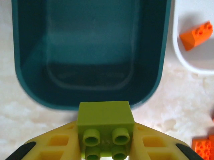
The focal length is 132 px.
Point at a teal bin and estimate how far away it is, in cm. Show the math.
Location: (157, 66)
Endpoints: (14, 55), (164, 55)
Size in the image = 164 - 14 = 150 px
Actual size ≈ 16.4 cm
Depth = focal length * actual size / size in the image = 132 * 16.4 / 150 = 14.4 cm
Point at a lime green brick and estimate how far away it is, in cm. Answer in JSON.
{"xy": [104, 118], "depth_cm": 7.6}
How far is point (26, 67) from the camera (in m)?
0.15
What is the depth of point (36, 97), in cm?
14.3
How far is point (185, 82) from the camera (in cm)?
23.7
